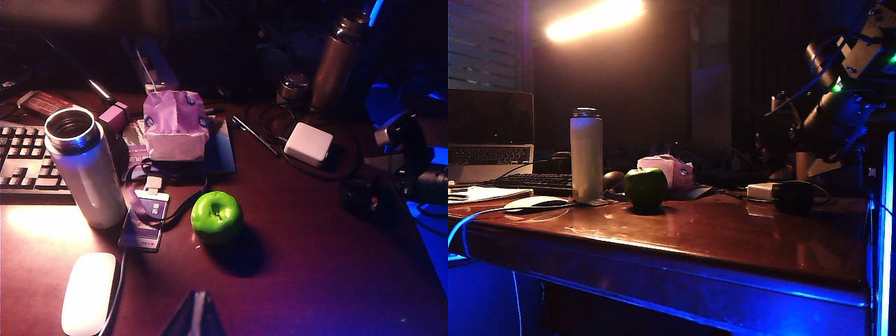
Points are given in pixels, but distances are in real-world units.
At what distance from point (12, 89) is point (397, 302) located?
0.826 meters

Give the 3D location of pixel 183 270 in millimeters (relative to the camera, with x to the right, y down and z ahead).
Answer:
(-70, 153, 479)

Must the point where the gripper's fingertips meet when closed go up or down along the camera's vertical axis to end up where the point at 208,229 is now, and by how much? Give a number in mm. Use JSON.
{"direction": "down", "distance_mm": 50}

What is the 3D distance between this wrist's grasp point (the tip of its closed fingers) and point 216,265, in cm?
40.9

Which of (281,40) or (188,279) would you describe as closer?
(188,279)

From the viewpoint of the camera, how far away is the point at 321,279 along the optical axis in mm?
487

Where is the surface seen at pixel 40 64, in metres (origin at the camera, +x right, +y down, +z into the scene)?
(-0.434, -0.239, 0.733)

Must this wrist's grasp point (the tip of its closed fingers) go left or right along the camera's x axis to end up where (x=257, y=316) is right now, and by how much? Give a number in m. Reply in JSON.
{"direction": "right", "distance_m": 0.047}

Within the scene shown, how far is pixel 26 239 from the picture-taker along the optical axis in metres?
0.491

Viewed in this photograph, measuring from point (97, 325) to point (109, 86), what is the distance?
0.520 metres

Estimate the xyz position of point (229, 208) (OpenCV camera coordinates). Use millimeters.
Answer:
(-1, 60, 473)

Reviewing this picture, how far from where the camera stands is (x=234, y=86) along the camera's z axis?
736 millimetres

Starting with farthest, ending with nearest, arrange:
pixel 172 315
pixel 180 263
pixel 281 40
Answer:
pixel 281 40, pixel 180 263, pixel 172 315

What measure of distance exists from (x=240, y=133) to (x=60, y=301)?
0.431 metres

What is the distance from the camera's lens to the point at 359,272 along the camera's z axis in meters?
0.498

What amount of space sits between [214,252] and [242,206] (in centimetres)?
9.7

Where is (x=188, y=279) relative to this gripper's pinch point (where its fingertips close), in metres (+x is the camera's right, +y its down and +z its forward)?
(-0.052, 0.126, 0.376)

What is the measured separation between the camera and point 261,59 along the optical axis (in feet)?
2.456

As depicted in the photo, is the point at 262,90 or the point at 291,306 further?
the point at 262,90

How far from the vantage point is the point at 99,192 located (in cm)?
44.5

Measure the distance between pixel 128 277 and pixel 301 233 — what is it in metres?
0.280

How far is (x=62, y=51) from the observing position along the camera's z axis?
0.707 meters

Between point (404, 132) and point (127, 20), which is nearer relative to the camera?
point (404, 132)

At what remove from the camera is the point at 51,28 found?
62.5 cm

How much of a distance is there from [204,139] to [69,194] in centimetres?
24.2

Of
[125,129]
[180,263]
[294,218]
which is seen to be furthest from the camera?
[125,129]

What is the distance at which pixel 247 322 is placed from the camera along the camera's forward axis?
1.446ft
